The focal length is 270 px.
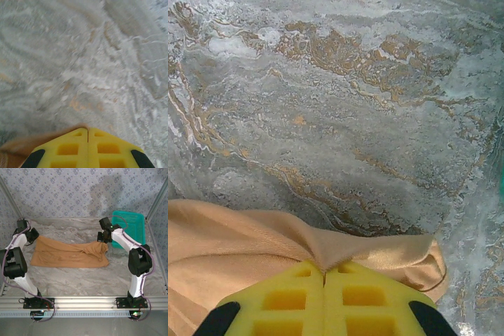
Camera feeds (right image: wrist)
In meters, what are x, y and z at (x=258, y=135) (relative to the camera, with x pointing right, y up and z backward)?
(-0.057, 0.024, -0.199)

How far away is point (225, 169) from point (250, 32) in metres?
0.103

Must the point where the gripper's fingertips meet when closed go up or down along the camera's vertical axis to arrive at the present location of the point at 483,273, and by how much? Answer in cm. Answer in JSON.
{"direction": "down", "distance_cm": 3.5}

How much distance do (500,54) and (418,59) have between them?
4.9cm

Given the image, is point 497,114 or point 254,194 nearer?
point 497,114

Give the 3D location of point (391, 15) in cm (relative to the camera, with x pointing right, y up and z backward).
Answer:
(3.7, 10.2, -18.4)

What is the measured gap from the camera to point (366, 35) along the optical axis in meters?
0.186

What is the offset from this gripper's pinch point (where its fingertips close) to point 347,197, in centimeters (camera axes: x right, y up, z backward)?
(1.2, 1.5, -10.1)

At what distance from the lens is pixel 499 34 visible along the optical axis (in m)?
0.177

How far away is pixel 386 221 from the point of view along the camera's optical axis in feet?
0.628

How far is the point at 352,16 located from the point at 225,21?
9.4 centimetres

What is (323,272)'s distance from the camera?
0.079m

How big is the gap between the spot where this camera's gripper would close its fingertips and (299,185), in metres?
0.109

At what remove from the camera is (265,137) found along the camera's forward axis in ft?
0.651

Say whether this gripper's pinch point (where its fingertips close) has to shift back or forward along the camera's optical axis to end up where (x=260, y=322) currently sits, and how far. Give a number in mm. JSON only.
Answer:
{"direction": "back", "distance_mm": 35}

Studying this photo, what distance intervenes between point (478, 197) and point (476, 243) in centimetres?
3.1

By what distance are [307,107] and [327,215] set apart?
0.256ft

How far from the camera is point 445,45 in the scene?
181 mm

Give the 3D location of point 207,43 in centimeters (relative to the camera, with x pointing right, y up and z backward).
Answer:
(-9.7, 9.4, -19.9)

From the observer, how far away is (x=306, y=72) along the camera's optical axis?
0.631 feet

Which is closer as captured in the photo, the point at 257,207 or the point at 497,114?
the point at 497,114

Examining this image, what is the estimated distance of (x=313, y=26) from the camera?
0.190 meters

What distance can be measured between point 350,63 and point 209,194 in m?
0.143

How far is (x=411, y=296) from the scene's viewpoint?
0.216ft
